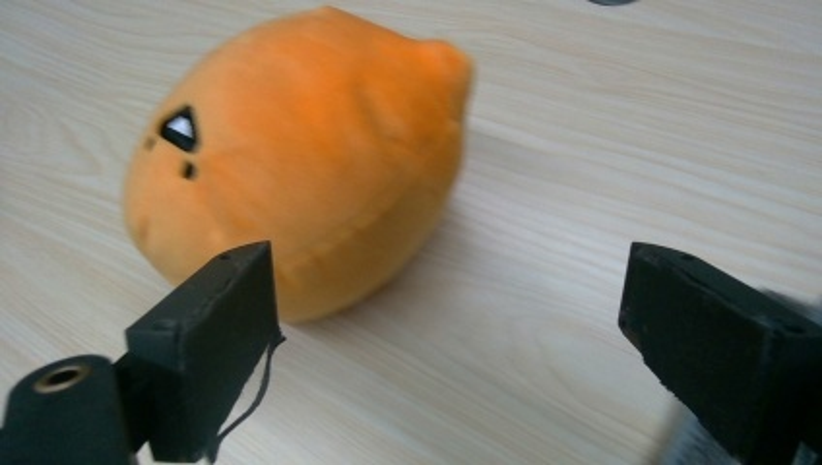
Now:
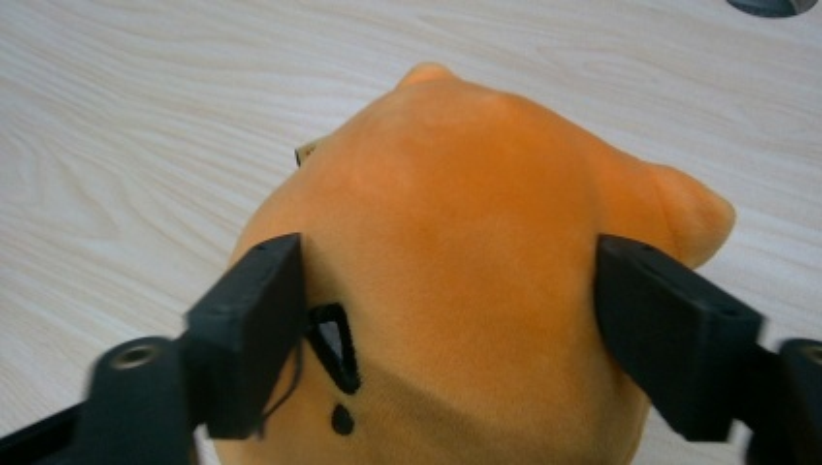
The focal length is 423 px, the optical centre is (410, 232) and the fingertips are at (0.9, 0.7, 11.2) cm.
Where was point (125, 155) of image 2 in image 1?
[112, 117]
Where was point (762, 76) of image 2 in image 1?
[601, 44]
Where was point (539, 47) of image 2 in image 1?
[437, 30]
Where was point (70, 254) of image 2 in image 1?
[61, 186]
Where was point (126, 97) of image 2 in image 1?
[118, 77]
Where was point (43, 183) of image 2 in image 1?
[46, 138]
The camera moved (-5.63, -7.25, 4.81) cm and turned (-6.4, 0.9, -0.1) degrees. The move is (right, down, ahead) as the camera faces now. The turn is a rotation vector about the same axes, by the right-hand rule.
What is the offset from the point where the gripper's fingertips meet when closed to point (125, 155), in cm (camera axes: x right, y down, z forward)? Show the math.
Same point in image 1: (112, 117)
Lens distortion: small
With the camera's turn undone = (112, 117) rotated by (6.4, -0.9, 0.1) degrees = (90, 62)
Disparity in y = 62 − 155 = -93 px
Pixels from centre = 62 − 232 = -170 px
Depth = (focal length × move down − pixels from centre × move ahead) / disparity = (423 × (-7.25) − (-170) × 4.81) / (-93) = (-3066.75 − (-817.7)) / (-93) = -2249.05 / (-93) = 24.2 cm
Right of the camera ≈ -16.5 cm
Down from the camera ≈ -4.4 cm
From the fingertips = (right, down, depth) − fingertips = (-16.5, -4.4, 24.2) − (0.9, 0.7, 11.2) = (-17.4, -5.1, 13.0) cm
Would the fingertips close on that exact spot? no
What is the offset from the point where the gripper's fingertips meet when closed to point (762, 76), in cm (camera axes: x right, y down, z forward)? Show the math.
Same point in image 1: (601, 44)
Lens distortion: small
With the camera's turn undone = (601, 44) rotated by (6.4, -0.9, 0.1) degrees = (604, -14)
Disparity in x = 604 − 762 = -158 px
Pixels from centre = 604 − 410 = 194 px
Depth = (focal length × move right − pixels from centre × move ahead) / disparity = (423 × (-5.63) − 194 × 4.81) / (-158) = (-2381.49 − 933.14) / (-158) = -3314.63 / (-158) = 21.0 cm
Right of the camera ≈ 17.7 cm
Down from the camera ≈ -7.8 cm
From the fingertips = (right, down, depth) − fingertips = (17.7, -7.8, 21.0) − (0.9, 0.7, 11.2) = (16.8, -8.5, 9.8) cm
Would the fingertips close on that exact spot? no
